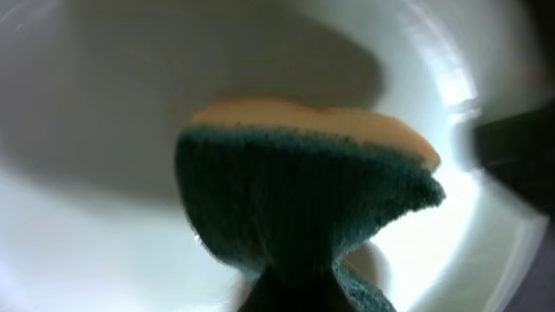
closest between pixel 506,213 and pixel 366,33: pixel 366,33
distance from camera to pixel 504,12: 0.103 m
more remote of pixel 155,294 and pixel 157,40: pixel 155,294
